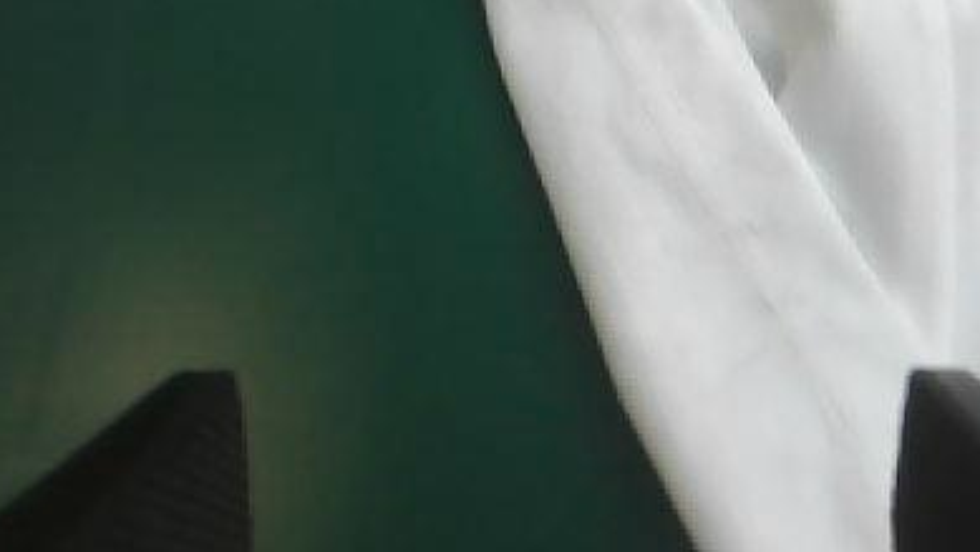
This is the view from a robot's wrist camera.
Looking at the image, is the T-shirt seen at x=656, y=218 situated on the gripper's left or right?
right
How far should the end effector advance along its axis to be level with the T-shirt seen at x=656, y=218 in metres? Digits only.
0.133
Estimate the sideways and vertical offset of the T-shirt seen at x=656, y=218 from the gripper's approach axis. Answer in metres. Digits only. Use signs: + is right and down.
[0.018, 0.037]
